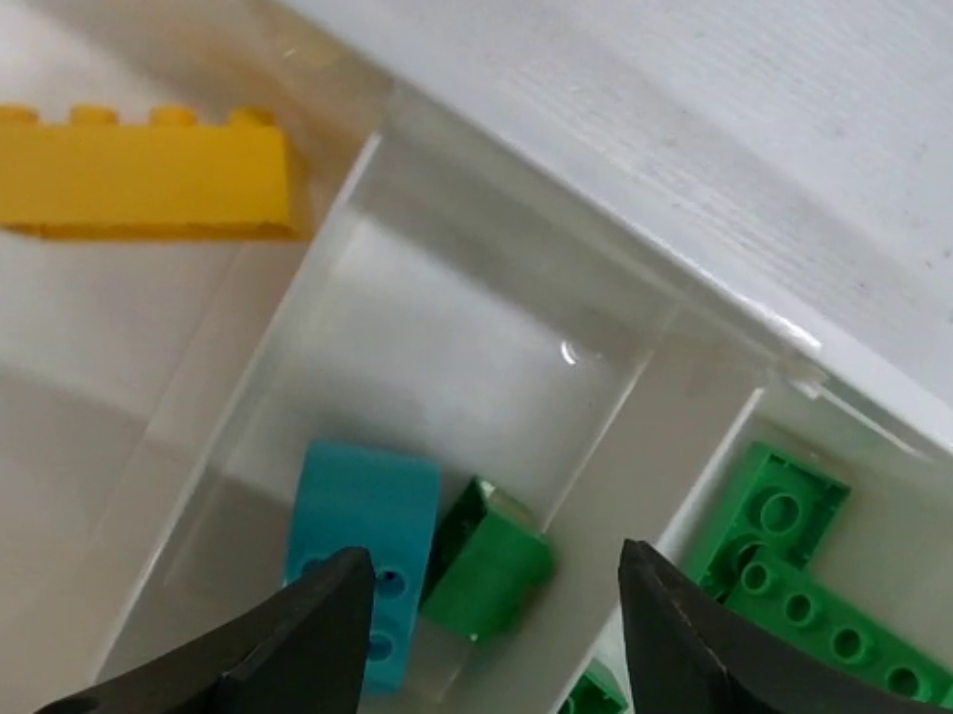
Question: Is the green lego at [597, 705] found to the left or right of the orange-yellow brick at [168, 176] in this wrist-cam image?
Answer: right

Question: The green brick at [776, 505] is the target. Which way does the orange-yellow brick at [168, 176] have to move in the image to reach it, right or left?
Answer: right

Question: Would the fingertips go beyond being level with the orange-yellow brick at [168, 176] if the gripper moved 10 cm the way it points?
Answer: yes

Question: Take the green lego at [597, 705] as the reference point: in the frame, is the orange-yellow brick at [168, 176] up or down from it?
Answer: up

